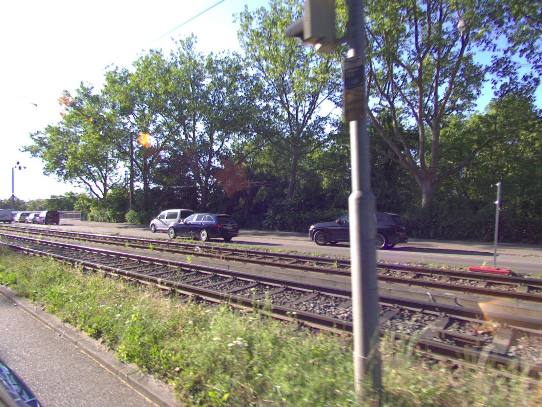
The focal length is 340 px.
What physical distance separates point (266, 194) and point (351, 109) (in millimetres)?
24477

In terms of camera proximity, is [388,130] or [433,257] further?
[388,130]

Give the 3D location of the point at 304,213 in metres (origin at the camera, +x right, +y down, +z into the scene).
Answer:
(2.49, 0.71, 25.27)

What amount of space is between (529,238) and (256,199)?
16848 millimetres

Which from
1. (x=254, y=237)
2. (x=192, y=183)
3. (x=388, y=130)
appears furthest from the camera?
(x=192, y=183)

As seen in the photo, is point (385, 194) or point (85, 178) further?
point (85, 178)

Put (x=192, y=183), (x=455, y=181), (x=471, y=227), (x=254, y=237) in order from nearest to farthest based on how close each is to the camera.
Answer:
1. (x=254, y=237)
2. (x=471, y=227)
3. (x=455, y=181)
4. (x=192, y=183)

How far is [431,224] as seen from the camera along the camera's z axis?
62.3 feet

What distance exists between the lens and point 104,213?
45848mm

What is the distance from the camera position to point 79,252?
41.2 ft

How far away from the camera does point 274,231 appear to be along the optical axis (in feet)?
85.9

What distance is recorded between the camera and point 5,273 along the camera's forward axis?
7.44 m

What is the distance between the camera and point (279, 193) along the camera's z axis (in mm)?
27377

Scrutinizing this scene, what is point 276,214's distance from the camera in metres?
26.4

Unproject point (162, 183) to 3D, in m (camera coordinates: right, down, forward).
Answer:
(-11.00, -1.95, 34.21)

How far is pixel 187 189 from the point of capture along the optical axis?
3358cm

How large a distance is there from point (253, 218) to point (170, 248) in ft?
46.6

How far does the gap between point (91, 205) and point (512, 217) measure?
168 ft

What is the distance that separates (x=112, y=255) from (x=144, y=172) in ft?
104

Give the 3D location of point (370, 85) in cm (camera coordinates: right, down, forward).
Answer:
(60, -69, 203)

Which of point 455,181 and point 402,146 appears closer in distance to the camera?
point 402,146

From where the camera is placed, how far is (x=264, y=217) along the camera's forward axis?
28.4 meters

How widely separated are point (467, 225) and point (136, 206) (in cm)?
3713
